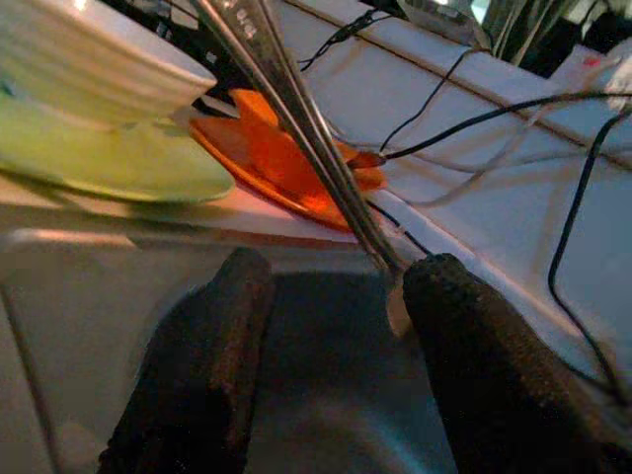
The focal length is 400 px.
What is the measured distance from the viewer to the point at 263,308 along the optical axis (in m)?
0.080

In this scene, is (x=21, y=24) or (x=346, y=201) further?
(x=21, y=24)

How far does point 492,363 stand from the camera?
0.067m

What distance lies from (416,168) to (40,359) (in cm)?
48.8

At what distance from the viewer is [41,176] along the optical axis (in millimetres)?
179

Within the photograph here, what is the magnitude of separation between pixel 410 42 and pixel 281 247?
0.383 m

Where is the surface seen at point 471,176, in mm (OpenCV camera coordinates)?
(192, -71, 486)

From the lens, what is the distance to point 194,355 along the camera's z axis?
0.064m

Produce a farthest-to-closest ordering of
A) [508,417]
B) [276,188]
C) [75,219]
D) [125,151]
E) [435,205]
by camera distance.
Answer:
[435,205], [276,188], [125,151], [75,219], [508,417]

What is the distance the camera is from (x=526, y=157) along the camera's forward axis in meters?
0.446

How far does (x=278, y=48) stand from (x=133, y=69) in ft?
0.529

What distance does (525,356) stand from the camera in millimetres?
65

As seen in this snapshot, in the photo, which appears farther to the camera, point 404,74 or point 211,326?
point 404,74

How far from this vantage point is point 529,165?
0.446m

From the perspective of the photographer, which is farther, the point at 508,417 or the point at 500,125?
the point at 500,125

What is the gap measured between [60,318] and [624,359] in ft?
1.550

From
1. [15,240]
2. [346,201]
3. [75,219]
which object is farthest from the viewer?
[75,219]

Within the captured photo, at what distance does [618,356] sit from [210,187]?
16.41 inches

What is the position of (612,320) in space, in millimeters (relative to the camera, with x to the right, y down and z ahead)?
(295, 85, 391)

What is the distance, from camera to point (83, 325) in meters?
0.133

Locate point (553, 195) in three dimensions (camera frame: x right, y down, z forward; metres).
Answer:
(0.261, -0.043, 0.433)

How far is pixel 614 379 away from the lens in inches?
14.91

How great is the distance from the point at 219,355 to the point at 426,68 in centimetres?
53.9
